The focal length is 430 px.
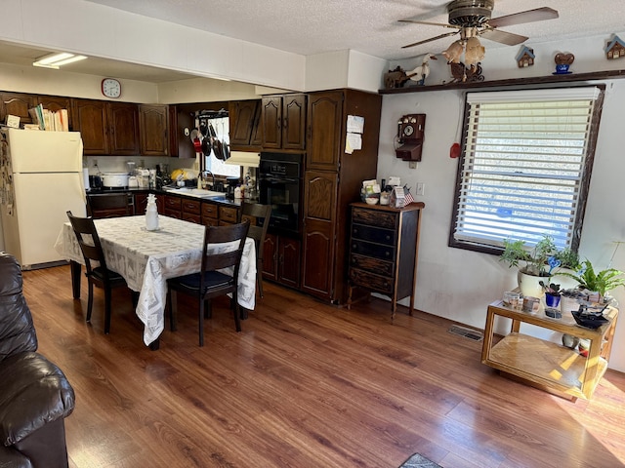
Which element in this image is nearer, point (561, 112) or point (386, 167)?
point (561, 112)

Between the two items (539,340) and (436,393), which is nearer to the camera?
(436,393)

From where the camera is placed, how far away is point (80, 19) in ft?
8.89

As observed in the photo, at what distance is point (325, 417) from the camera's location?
2.51m

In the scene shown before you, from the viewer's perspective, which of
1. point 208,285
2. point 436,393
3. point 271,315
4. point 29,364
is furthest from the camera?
point 271,315

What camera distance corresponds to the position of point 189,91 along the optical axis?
5.83m

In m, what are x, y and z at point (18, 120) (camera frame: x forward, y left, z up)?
(4.86, 3.35, 1.29)

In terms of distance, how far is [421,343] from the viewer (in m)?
3.54

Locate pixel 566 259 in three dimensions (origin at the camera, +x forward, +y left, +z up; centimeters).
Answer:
(309, -184, -19)

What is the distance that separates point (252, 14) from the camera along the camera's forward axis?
2848 millimetres

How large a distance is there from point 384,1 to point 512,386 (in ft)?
8.61

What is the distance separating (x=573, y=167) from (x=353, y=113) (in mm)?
1883

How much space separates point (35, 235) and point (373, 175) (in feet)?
13.0

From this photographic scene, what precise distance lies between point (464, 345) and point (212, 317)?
2.20 m

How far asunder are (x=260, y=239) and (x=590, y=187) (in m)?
2.70

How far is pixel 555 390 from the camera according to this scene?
9.23ft

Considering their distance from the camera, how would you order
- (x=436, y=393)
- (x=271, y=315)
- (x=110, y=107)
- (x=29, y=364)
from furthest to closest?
(x=110, y=107) > (x=271, y=315) > (x=436, y=393) > (x=29, y=364)

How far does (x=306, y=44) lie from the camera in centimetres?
367

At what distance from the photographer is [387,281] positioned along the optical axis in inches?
155

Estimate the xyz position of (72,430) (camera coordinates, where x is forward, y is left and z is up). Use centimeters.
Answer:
(231, 130, -106)

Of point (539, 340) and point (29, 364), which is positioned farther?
point (539, 340)

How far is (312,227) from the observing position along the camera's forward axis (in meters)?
4.33

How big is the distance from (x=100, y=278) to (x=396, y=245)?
2.53 meters
